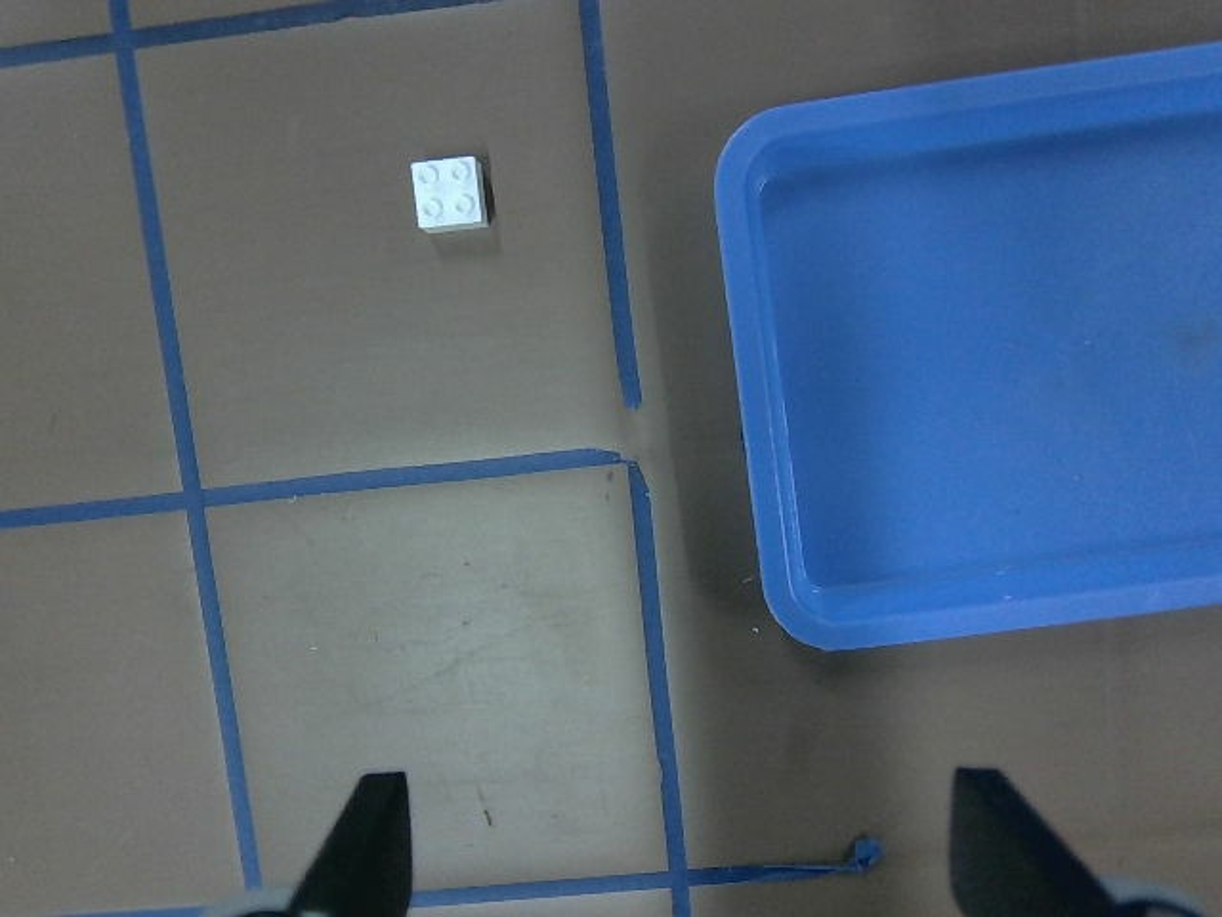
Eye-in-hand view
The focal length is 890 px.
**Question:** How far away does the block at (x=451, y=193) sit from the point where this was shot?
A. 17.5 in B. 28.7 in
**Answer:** A

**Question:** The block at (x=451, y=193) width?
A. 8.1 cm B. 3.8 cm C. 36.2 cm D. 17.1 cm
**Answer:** B

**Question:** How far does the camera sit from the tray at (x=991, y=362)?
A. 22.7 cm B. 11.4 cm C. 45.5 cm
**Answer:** C

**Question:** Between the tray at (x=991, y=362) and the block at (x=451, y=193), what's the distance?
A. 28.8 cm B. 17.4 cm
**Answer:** A

